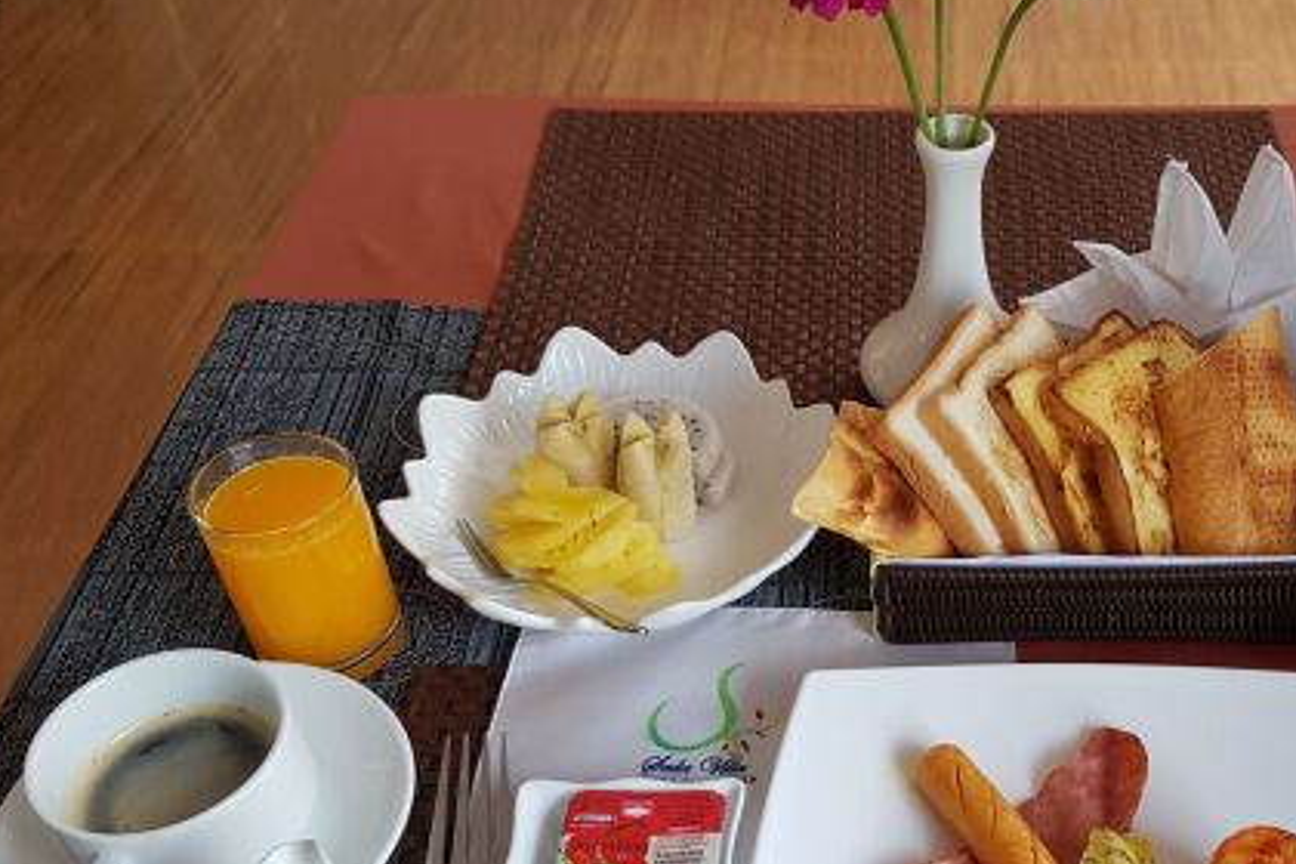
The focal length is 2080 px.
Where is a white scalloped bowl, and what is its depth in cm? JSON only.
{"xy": [615, 378], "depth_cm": 91.6}
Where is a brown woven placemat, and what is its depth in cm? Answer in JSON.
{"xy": [813, 223], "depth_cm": 105.2}
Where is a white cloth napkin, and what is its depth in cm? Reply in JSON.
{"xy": [683, 695], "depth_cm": 79.6}
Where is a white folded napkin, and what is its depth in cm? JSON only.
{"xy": [1229, 279], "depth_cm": 87.6}
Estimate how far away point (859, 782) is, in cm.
74.3
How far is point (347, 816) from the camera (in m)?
0.73
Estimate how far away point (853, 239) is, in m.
1.04
